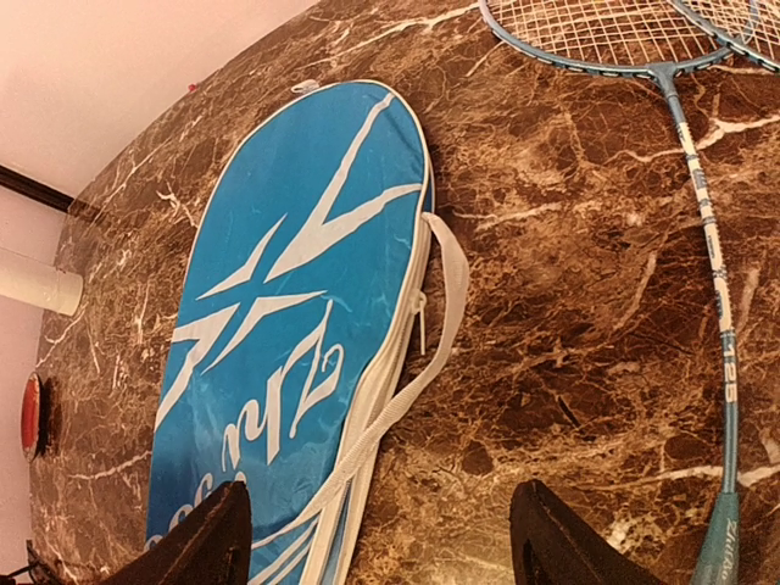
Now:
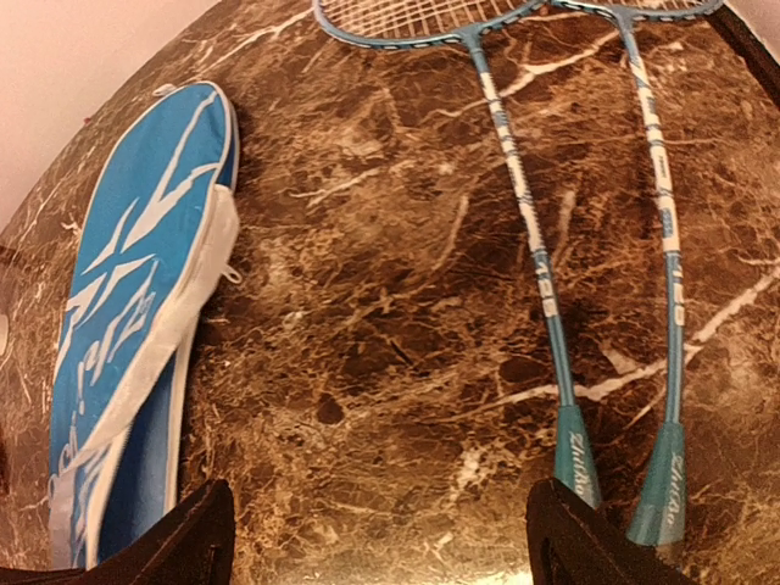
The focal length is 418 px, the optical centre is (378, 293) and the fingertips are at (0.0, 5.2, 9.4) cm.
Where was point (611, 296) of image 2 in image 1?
[777, 385]
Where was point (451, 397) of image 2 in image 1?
[613, 466]
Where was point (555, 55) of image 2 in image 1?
[743, 114]
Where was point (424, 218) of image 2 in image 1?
[609, 270]
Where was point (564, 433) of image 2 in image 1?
[720, 518]
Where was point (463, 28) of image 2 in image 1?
[656, 65]
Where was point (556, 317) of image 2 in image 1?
[735, 403]
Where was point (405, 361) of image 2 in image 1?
[571, 421]
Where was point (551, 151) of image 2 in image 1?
[740, 222]
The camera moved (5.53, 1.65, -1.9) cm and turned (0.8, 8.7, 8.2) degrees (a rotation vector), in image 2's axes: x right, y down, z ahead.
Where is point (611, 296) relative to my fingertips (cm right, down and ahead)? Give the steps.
Match in image 1: (777, 385)
Lens distortion: too large to triangulate
Depth ≈ 16.4 cm
Right of the camera ≈ 10.2 cm
Down from the camera ≈ 0.1 cm
Offset = (right, down, depth) − fingertips = (10.2, 0.1, 16.4) − (0.0, 5.2, 9.4) = (10.2, -5.1, 7.0) cm
Is that point where the fingertips would close? no
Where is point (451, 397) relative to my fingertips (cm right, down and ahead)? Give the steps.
Match in image 1: (613, 466)
Lens distortion: too large to triangulate
Depth ≈ 18.5 cm
Right of the camera ≈ 3.3 cm
Down from the camera ≈ 4.8 cm
Offset = (right, down, depth) − fingertips = (3.3, 4.8, 18.5) − (0.0, 5.2, 9.4) = (3.3, -0.4, 9.1) cm
Is that point where the fingertips would close? no
